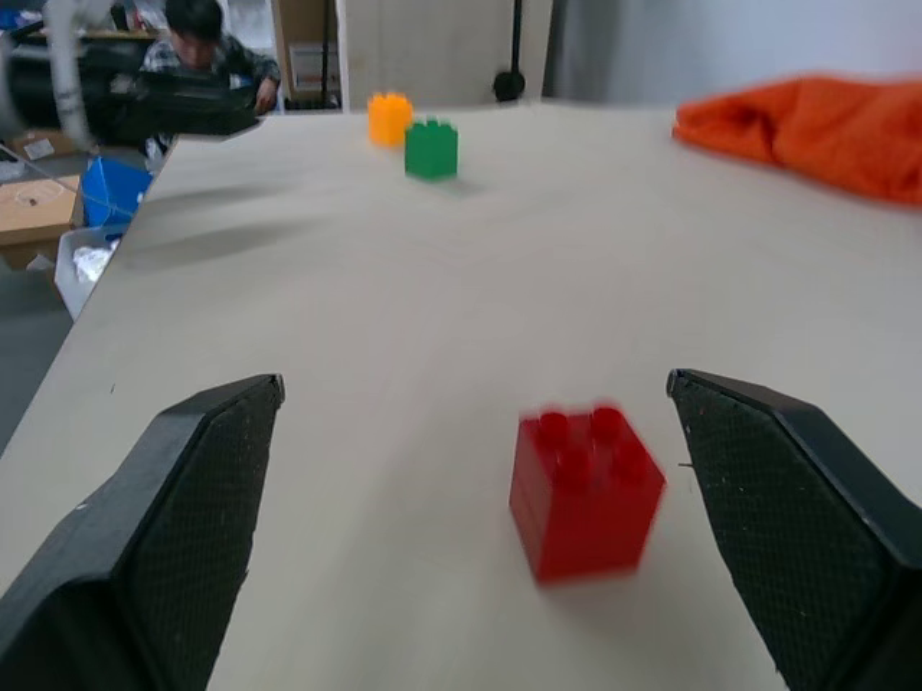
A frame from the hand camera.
Would you mind estimating how wide the green cube at pixel (x=430, y=154) is? Answer in cm. Return JSON.
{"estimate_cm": 4.2}
